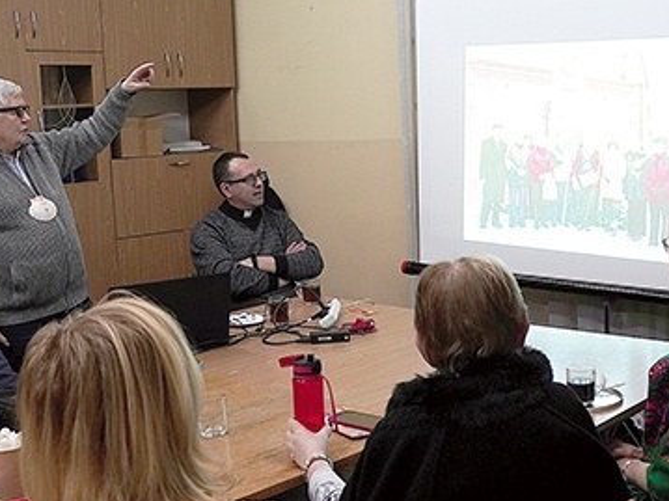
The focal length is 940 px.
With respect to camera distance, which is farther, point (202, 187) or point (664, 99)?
point (202, 187)

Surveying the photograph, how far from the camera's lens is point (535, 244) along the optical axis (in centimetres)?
389

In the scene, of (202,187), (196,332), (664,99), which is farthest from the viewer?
(202,187)

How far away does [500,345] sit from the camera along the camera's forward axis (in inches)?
65.0

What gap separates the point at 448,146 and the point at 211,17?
178 cm

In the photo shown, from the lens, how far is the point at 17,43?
14.4ft

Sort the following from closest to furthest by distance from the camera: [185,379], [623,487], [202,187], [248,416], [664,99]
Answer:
[185,379] → [623,487] → [248,416] → [664,99] → [202,187]

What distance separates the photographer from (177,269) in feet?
16.9

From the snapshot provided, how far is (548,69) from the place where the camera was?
147 inches

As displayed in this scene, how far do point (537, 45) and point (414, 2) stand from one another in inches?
27.9

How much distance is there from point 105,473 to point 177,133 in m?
4.42

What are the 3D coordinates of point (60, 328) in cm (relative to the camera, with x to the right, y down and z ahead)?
(-36, 10, 126)

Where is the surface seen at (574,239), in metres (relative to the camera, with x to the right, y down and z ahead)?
(0.97, -0.04, 3.76)

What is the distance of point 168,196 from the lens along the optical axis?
16.6ft

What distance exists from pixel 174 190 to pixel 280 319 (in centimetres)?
206

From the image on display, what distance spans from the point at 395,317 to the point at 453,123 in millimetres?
1201

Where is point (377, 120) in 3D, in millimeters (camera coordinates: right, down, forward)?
(216, -656, 4694)

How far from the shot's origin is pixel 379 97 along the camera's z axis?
15.3 ft

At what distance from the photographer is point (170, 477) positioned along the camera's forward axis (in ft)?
4.01

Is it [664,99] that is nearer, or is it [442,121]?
[664,99]

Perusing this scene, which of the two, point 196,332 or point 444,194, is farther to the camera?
point 444,194

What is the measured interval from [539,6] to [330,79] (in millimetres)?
1446

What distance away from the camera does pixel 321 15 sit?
4866mm
